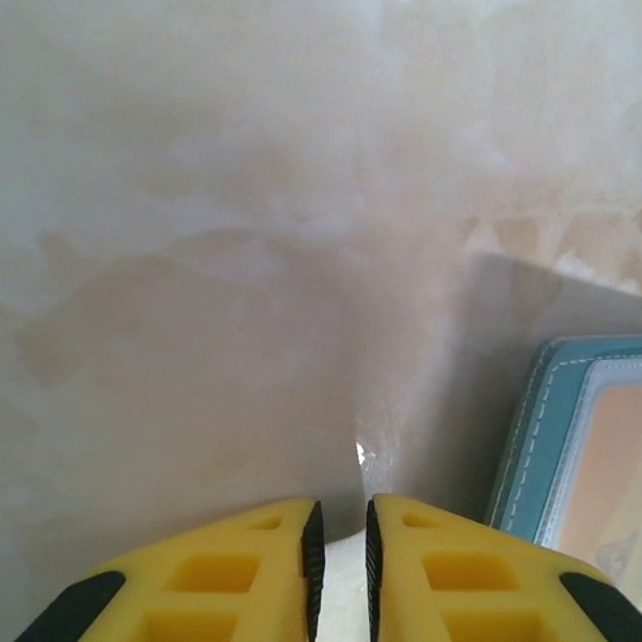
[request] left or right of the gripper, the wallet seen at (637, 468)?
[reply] Right
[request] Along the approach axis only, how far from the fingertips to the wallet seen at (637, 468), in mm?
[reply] 14 mm
